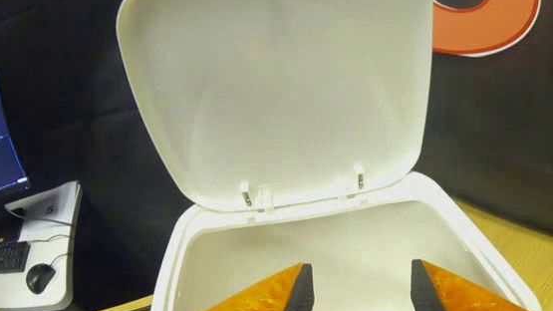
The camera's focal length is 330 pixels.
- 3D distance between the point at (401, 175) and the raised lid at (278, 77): 139 millimetres
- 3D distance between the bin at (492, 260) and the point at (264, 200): 172 millimetres
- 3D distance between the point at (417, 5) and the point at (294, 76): 94 millimetres
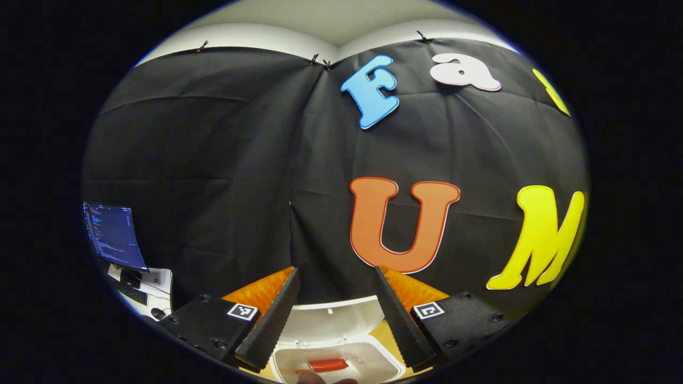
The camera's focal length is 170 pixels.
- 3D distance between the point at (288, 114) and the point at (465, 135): 649 millimetres
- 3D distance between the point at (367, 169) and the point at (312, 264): 491 millimetres
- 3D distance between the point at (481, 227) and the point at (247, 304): 426 millimetres
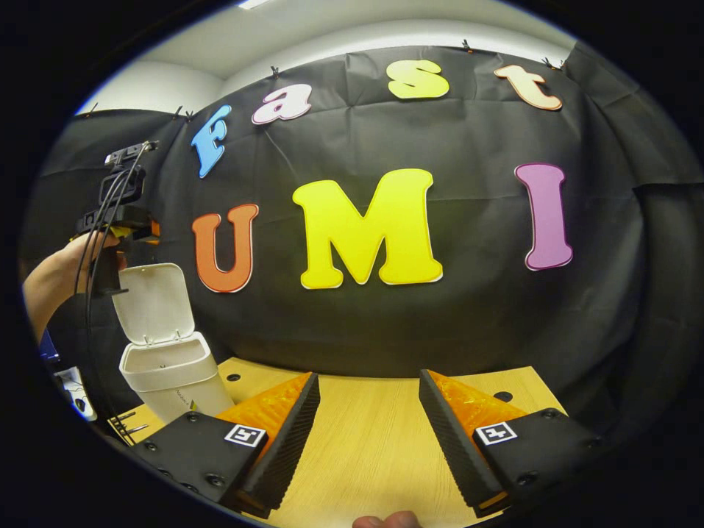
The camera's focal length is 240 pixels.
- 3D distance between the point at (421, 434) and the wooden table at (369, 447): 127 millimetres
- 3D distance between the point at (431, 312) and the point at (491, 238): 260 millimetres
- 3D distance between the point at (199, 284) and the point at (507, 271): 1015 millimetres
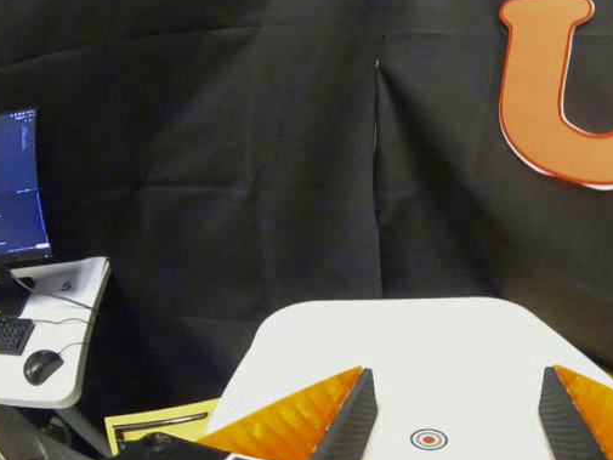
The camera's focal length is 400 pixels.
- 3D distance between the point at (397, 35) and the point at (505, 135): 324 millimetres
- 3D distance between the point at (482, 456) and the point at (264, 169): 698 millimetres
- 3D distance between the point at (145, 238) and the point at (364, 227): 492 millimetres
